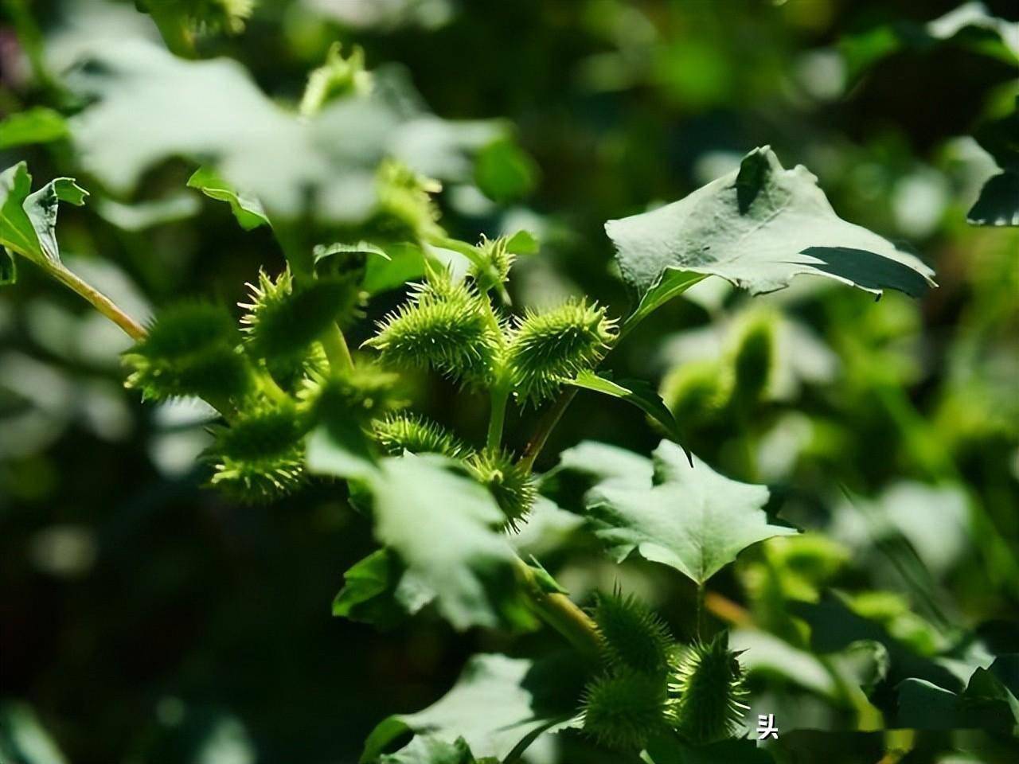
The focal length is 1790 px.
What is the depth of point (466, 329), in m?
0.297
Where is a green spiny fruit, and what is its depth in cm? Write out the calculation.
Pixel: (441, 332)
Opposite edges: (379, 324), (499, 341)
Size in the image = sqrt((499 - 379)^2 + (341 - 324)^2) = 121 px
Real size: about 2.0 cm
Depth = focal length * real size / size in the image = 1790 * 2.0 / 121 = 29.6 cm
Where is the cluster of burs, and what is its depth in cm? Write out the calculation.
Pixel: (658, 680)
Opposite edges: (601, 656), (739, 719)
Size in the image = sqrt((739 - 601)^2 + (719 - 656)^2) = 152 px
Real size: about 2.6 cm
Depth = focal length * real size / size in the image = 1790 * 2.6 / 152 = 30.6 cm
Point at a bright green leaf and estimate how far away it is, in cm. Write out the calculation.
Pixel: (761, 235)
Opposite edges: (605, 226), (932, 272)
Size in the image = sqrt((932 - 605)^2 + (272 - 226)^2) = 330 px
Real size: about 5.9 cm
Depth = focal length * real size / size in the image = 1790 * 5.9 / 330 = 32.0 cm
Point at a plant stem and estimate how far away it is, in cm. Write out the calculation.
Pixel: (95, 299)
Opposite edges: (35, 261), (144, 337)
Size in the image = sqrt((144 - 35)^2 + (337 - 261)^2) = 133 px
Real size: about 2.3 cm
Depth = focal length * real size / size in the image = 1790 * 2.3 / 133 = 31.0 cm
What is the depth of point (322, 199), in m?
0.245
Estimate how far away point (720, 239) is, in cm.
31.8
